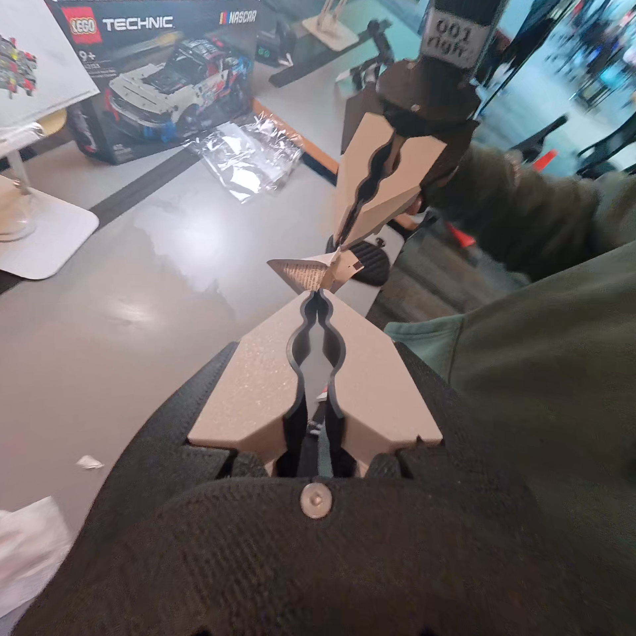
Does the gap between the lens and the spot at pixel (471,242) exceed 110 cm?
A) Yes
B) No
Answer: A
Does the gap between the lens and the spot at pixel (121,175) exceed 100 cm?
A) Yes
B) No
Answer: B
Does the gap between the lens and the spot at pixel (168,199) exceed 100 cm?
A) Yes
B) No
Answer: B
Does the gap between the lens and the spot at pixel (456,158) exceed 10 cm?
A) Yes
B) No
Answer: A
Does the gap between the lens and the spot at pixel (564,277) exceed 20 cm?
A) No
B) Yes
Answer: B
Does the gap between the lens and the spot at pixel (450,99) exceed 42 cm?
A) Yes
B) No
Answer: B
